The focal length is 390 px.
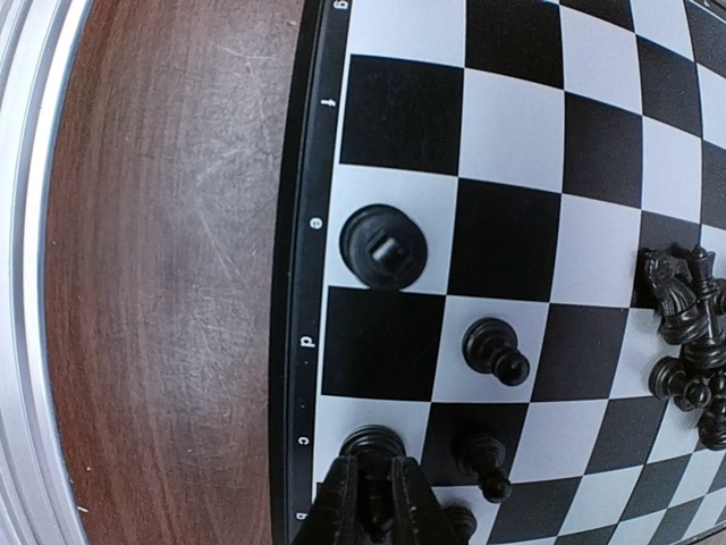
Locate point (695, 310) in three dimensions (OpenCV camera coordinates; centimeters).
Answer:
(10.4, 1.3, 9.1)

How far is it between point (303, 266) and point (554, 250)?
2.75 inches

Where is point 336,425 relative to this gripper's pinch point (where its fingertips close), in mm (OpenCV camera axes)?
(-11, -10, 13)

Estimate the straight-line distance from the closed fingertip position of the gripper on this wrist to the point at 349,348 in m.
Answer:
0.04

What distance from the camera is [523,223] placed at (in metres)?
0.10

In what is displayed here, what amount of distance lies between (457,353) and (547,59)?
91 millimetres

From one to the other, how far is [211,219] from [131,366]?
63 millimetres

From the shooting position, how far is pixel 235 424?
0.399ft

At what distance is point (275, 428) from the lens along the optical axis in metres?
0.11

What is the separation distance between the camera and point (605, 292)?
0.337ft

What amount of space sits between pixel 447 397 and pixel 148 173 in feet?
0.39

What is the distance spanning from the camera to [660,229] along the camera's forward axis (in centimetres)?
10.1

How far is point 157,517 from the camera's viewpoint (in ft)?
0.41

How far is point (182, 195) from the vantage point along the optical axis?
0.11 m

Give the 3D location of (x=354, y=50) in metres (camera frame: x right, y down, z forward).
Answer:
(-0.004, -0.059, 0.093)

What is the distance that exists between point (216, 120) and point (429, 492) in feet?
0.39

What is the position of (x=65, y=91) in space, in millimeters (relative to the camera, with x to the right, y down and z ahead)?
(-117, -69, 105)

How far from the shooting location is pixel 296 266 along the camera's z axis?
0.326ft

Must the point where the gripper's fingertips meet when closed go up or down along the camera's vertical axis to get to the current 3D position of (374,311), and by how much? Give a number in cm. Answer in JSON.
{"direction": "up", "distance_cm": 4.3}

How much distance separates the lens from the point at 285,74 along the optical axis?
109 millimetres

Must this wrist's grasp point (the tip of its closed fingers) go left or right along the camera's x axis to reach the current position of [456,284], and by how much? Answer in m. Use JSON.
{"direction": "right", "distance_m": 0.022}

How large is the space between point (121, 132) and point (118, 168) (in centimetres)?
1.3
